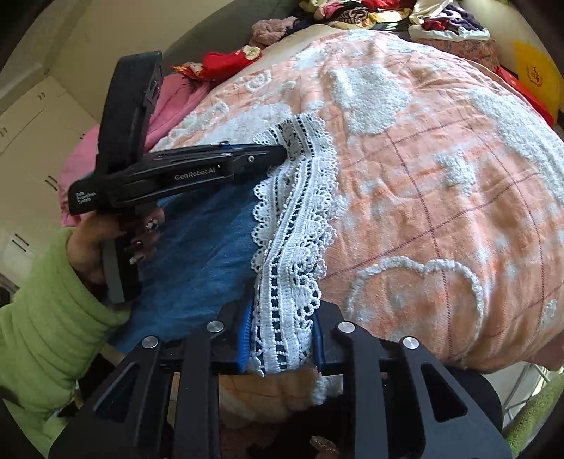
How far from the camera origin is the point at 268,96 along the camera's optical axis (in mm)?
340

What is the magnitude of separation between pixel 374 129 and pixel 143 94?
176 millimetres

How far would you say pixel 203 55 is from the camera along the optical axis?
56.45 inches

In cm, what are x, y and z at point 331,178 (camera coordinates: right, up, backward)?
(3.5, 3.7, -14.2)

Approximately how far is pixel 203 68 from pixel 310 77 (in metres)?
0.97

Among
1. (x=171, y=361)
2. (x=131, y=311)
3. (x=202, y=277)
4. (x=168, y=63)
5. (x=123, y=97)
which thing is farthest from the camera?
(x=168, y=63)

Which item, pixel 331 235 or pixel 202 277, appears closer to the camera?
pixel 331 235

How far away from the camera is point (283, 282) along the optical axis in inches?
3.86

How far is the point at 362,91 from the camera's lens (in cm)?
19.0

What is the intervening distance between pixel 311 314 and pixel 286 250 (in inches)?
1.39

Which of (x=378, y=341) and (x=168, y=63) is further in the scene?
(x=168, y=63)

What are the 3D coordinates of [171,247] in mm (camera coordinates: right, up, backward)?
(-113, -16, -206)

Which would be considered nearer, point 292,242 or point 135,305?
point 292,242

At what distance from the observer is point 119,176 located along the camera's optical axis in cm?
9.5

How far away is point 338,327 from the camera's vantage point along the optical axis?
7.5 centimetres

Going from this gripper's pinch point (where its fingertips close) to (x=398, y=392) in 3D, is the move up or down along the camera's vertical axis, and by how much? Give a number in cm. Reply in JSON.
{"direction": "down", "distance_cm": 1.7}

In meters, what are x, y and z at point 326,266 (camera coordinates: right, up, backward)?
(0.028, -0.020, -0.126)

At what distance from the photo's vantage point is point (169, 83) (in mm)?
837

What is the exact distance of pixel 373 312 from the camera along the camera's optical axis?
103 mm

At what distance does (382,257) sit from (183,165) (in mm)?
123

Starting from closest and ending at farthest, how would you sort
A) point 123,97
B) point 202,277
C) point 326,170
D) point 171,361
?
1. point 171,361
2. point 123,97
3. point 326,170
4. point 202,277

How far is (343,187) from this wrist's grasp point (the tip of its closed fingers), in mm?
82

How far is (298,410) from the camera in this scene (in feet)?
0.38

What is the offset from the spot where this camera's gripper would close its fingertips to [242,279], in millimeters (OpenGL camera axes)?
(-27, 4, -15)

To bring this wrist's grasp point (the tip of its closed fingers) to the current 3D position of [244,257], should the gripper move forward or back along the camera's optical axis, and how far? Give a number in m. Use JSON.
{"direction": "forward", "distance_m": 0.023}

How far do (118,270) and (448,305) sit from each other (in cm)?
24.0

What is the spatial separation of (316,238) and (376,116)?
13.5 cm
